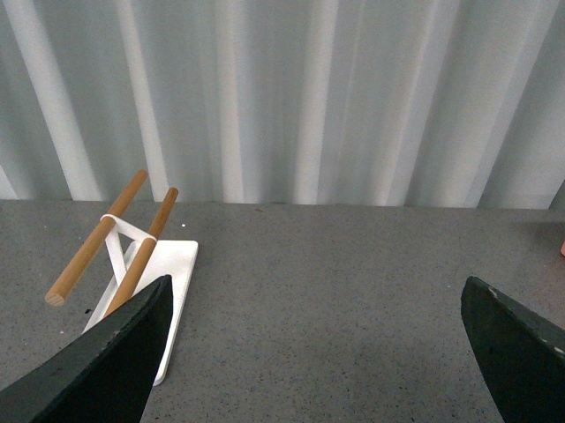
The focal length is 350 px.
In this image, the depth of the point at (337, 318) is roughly 17.8 in.
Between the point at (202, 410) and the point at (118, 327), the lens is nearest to the point at (118, 327).
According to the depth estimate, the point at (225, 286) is 19.5 in from the camera.
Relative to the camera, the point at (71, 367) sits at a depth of 2.5 in.
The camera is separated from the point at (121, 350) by 2.8 in.
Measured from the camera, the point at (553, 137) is 25.5 in away.
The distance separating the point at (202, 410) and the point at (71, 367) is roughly 12.9 in.
